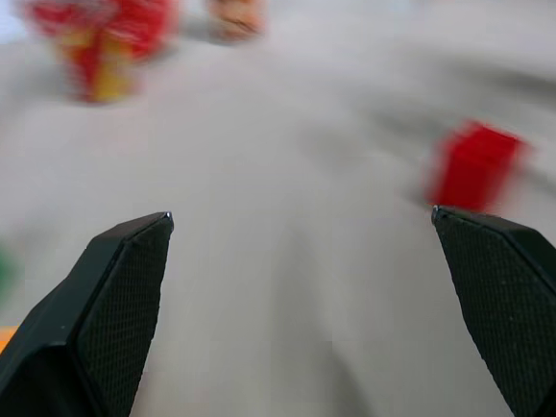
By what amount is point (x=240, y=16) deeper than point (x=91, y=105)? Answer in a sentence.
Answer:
Depth-wise, point (x=240, y=16) exceeds point (x=91, y=105) by 5.8cm.
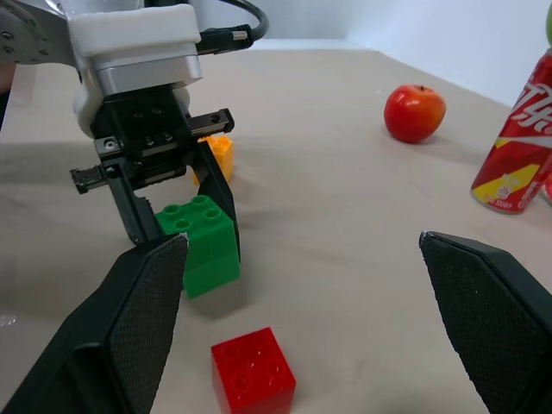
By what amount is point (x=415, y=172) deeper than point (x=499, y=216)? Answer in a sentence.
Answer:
Depth-wise, point (x=415, y=172) exceeds point (x=499, y=216) by 5.4cm.
